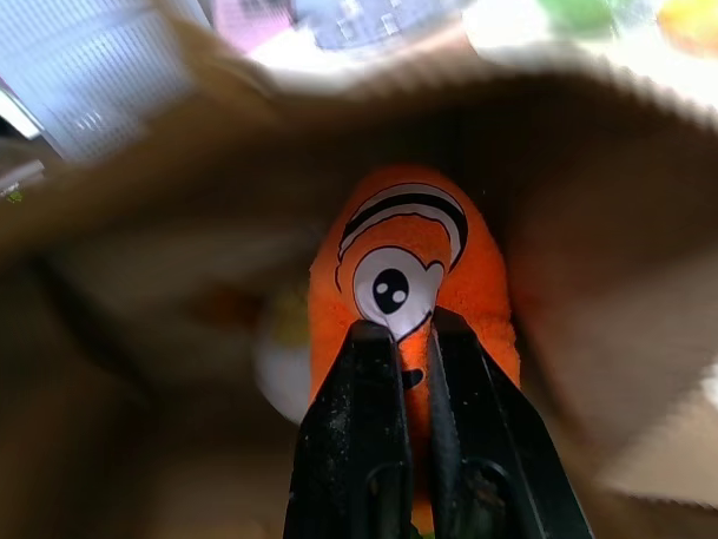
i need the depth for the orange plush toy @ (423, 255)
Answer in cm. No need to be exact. I'd estimate 10 cm.
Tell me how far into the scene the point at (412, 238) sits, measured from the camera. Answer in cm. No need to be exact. I'd estimate 10 cm.
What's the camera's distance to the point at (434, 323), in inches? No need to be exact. The camera is 3 in from the point at (434, 323).
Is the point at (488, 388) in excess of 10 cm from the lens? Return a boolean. False
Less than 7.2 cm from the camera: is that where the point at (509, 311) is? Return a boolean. False
